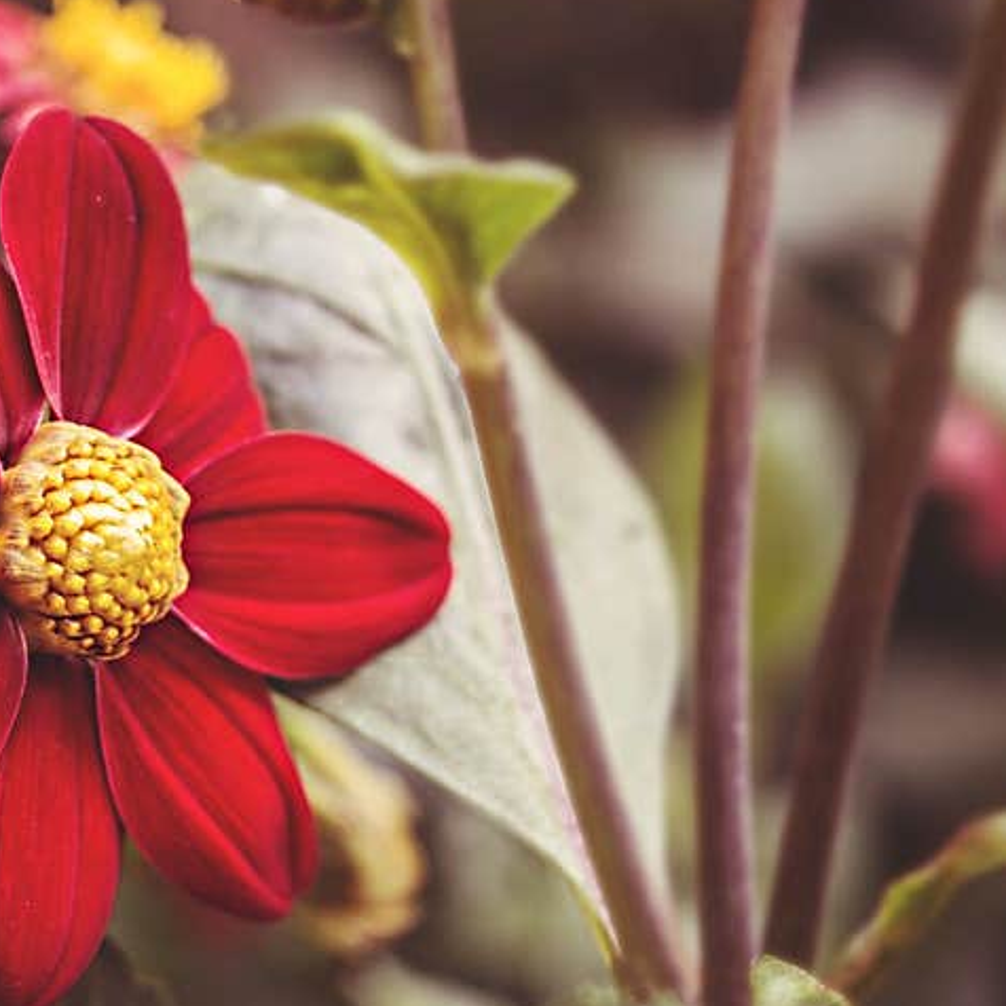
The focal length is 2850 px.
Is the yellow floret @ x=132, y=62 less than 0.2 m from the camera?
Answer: nope
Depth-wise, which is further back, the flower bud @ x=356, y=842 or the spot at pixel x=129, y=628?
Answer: the flower bud @ x=356, y=842
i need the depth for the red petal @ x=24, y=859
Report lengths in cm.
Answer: 24.7 cm
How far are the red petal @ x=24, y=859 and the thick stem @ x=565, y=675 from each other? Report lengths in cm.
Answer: 6.7 cm
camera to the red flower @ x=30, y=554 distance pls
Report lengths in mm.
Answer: 248 mm
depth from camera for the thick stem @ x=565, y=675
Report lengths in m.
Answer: 0.285 m
